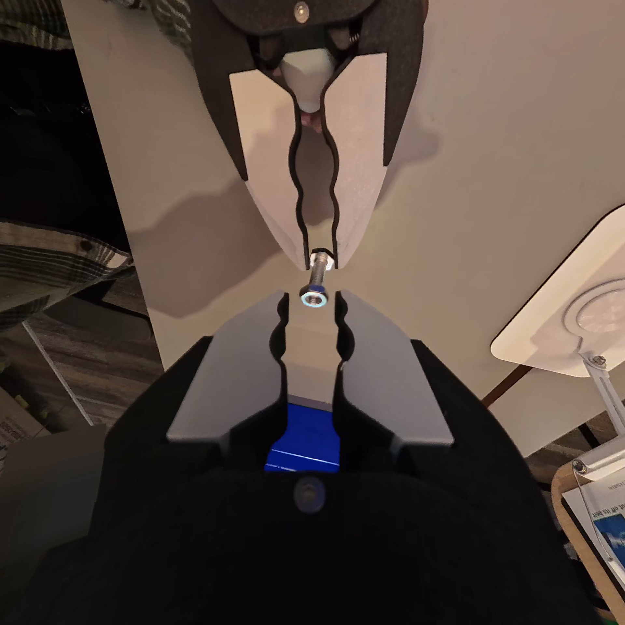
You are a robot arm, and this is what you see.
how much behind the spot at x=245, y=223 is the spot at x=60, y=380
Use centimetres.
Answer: About 177.2 centimeters.
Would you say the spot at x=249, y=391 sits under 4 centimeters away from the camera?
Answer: Nope.
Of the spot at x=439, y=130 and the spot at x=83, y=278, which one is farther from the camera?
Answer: The spot at x=83, y=278.
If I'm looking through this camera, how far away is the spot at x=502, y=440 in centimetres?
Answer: About 6.3 centimeters.
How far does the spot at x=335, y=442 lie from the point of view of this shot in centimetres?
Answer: About 47.5 centimeters.
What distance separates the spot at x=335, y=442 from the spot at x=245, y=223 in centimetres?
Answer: About 39.7 centimeters.
